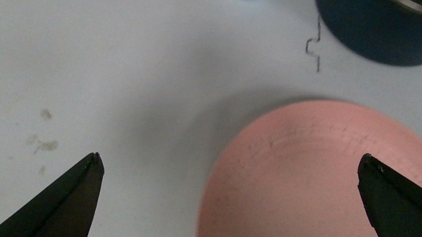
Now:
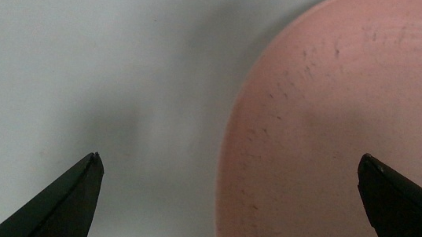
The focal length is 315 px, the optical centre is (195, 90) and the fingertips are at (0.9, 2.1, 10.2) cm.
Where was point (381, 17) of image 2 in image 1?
[297, 121]
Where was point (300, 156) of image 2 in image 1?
[248, 213]
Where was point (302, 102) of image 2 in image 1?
[250, 178]
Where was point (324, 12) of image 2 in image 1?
[261, 122]
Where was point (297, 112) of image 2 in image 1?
[246, 185]
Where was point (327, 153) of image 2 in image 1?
[265, 210]
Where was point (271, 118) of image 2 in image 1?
[230, 189]
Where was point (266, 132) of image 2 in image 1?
[227, 199]
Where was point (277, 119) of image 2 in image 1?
[234, 190]
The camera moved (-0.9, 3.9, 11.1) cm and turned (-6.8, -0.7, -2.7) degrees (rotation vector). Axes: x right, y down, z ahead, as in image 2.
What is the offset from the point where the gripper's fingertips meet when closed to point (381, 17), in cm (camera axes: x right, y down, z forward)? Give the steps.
In image 1: (297, 121)
Lens distortion: small
Corrected for the turn = (297, 121) rotated by (6.8, 0.7, 2.7) degrees = (300, 88)
Shift in x = 300 - 381 = -81 px
Pixels from centre = 300 - 195 = 105 px
Depth = (focal length · move right - pixels from centre · move ahead) / shift = (315 · (-0.9) - 105 · 11.1) / (-81) = (-283.5 - 1165.5) / (-81) = -1449 / (-81) = 17.9 cm
Right of the camera = (x - centre x) · depth / focal length = (381 - 195) · 17.9 / 315 = 10.6 cm
Down from the camera = (y - centre y) · depth / focal length = (17 - 90) · 17.9 / 315 = -4.1 cm
Offset = (right, down, depth) - fingertips = (10.6, -4.1, 17.9) - (0.9, 2.1, 10.2) = (9.7, -6.2, 7.7) cm
Between the fingers? no
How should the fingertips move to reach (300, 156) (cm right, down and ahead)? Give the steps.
In image 1: (248, 213)
Lens distortion: small
Corrected for the turn = (248, 213) rotated by (6.8, 0.7, 2.7) degrees = (245, 174)
Shift in x = 245 - 300 = -55 px
Pixels from centre = 245 - 195 = 50 px
Depth = (focal length · move right - pixels from centre · move ahead) / shift = (315 · (-0.9) - 50 · 11.1) / (-55) = (-283.5 - 555) / (-55) = -838.5 / (-55) = 15.2 cm
Right of the camera = (x - centre x) · depth / focal length = (300 - 195) · 15.2 / 315 = 5.1 cm
Down from the camera = (y - centre y) · depth / focal length = (156 - 90) · 15.2 / 315 = 3.2 cm
Offset = (right, down, depth) - fingertips = (5.1, 3.2, 15.2) - (0.9, 2.1, 10.2) = (4.2, 1.1, 5.0) cm
Between the fingers? no
